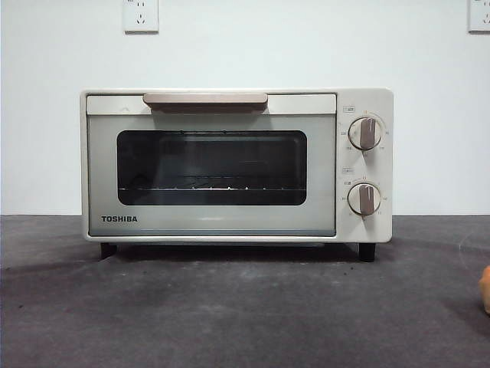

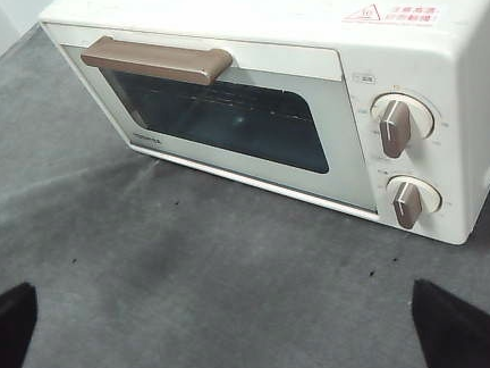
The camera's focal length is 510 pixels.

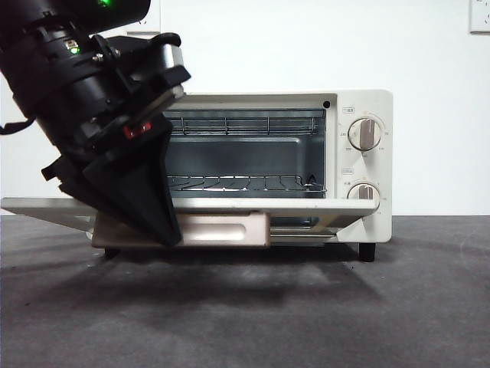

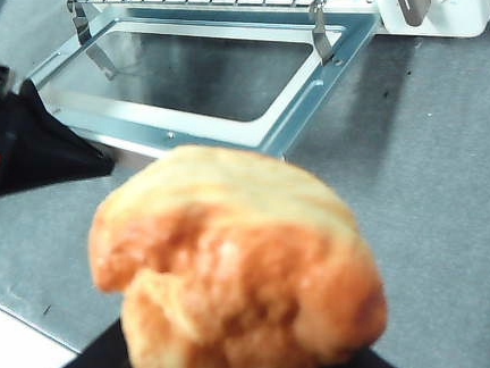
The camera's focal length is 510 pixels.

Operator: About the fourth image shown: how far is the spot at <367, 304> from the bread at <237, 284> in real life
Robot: Close to 2.0 cm.
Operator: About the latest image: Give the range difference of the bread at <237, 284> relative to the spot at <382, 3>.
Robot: Around -26.2 cm, I think.
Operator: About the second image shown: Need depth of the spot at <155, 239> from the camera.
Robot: 50.7 cm.
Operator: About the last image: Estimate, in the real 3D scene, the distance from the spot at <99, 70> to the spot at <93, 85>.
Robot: Around 1.8 cm.
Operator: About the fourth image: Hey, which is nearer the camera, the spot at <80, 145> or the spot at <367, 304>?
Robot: It looks like the spot at <367, 304> is nearer.
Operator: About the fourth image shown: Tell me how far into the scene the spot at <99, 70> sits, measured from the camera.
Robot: The depth is 53.1 cm.
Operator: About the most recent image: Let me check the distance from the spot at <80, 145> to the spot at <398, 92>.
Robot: My estimate is 23.8 cm.
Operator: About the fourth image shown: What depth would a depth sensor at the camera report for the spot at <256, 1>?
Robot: 40.3 cm or so.
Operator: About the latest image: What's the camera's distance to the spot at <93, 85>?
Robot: The spot at <93, 85> sits about 52.6 cm away.
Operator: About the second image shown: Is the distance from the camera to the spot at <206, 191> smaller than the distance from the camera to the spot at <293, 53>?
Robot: Nope.
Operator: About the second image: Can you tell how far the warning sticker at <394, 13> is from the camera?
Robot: Somewhere near 28.1 cm.
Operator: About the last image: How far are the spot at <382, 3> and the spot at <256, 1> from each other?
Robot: 10.8 cm
